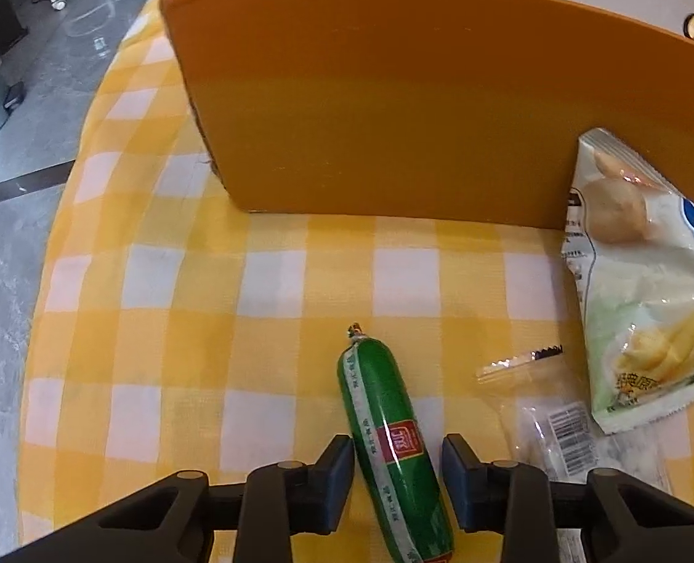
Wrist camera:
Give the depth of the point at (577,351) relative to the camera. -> Looking through the camera, the point at (577,351) is about 6.5 in away.
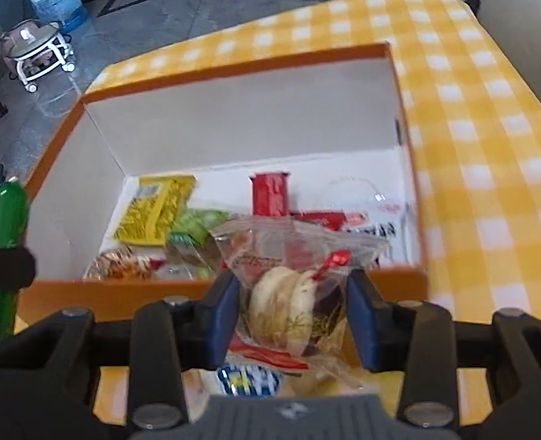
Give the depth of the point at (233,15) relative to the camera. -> Looking through the camera, the point at (233,15) is about 66.4 in away.
